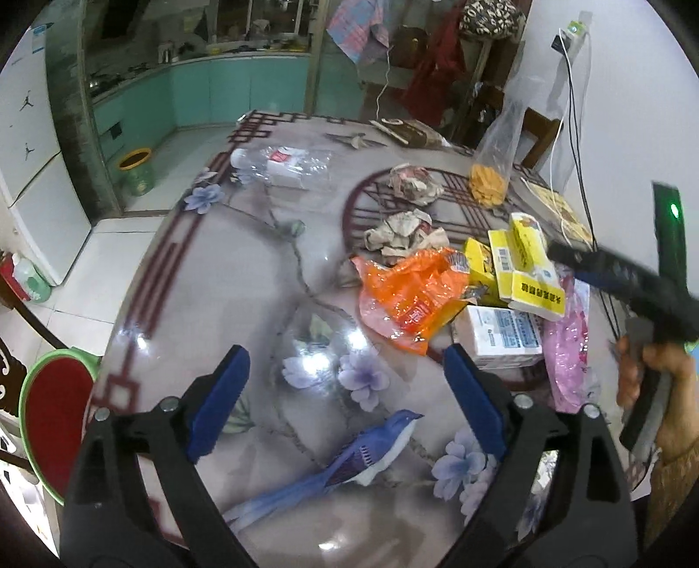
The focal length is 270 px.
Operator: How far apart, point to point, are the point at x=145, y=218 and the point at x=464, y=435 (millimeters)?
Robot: Around 1797 millimeters.
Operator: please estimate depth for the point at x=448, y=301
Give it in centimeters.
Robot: Around 22.2 centimeters.
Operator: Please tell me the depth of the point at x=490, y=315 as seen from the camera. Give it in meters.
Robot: Around 0.232 meters.
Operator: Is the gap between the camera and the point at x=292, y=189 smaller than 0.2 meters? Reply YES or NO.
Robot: NO.
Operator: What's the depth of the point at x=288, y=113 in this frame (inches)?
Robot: Around 22.6 inches.
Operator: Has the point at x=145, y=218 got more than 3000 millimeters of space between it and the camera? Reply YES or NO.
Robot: NO.
